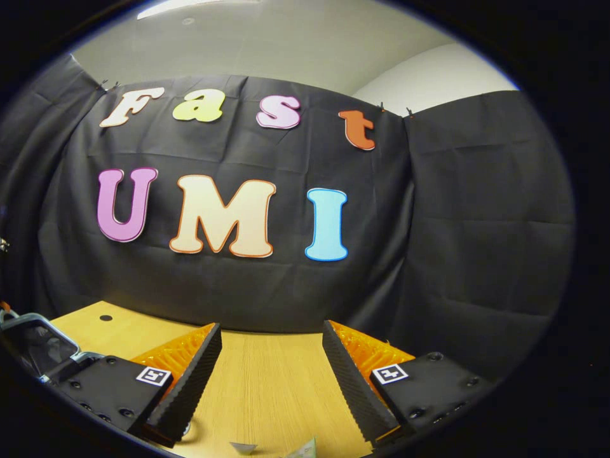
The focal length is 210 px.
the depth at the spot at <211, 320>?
roughly 0.631 meters
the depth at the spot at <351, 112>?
roughly 0.918 meters
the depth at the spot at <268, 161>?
roughly 0.750 meters
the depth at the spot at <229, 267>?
roughly 0.660 meters
